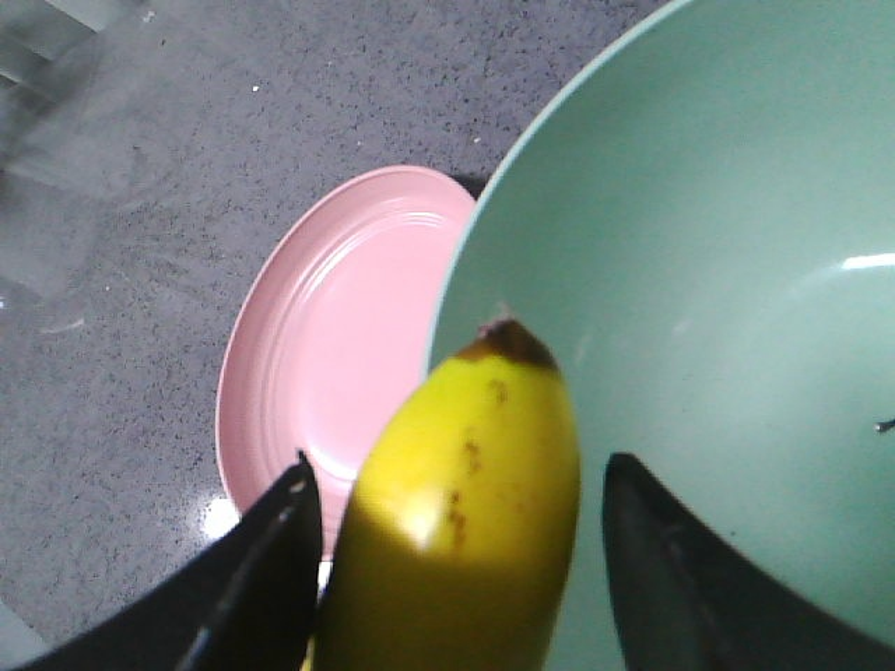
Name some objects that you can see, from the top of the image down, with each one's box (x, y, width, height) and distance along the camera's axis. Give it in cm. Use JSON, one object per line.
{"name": "green bowl", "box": [431, 0, 464, 671], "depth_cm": 22.2}
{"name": "pink plate", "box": [217, 166, 257, 390], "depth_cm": 37.7}

